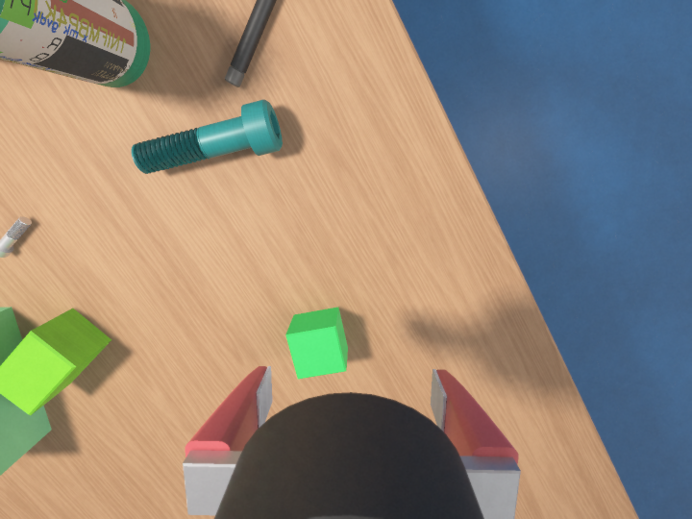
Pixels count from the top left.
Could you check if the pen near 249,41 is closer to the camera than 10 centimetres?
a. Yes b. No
b. No
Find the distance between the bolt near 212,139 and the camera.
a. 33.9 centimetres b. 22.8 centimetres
b. 22.8 centimetres
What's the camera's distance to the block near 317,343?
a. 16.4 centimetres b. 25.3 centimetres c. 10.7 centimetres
b. 25.3 centimetres
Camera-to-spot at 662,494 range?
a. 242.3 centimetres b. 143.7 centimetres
b. 143.7 centimetres
